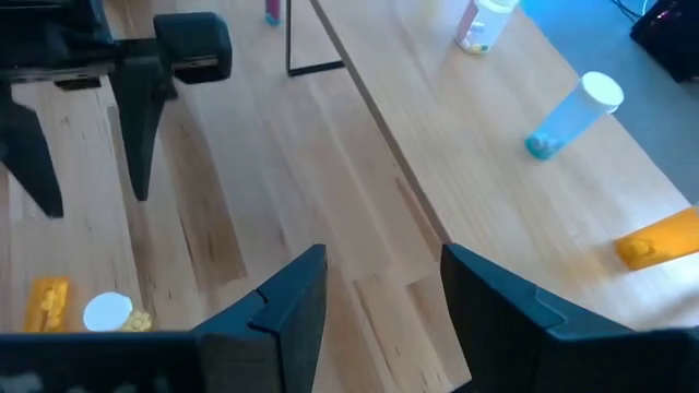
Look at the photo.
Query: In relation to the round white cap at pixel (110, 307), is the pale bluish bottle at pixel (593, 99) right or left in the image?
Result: right
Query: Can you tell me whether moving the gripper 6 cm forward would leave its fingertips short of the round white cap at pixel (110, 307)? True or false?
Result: True
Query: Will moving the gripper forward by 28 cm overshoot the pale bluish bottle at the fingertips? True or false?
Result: True
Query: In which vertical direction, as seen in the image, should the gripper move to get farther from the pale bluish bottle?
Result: down
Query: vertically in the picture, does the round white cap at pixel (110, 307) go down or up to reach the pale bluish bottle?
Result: up
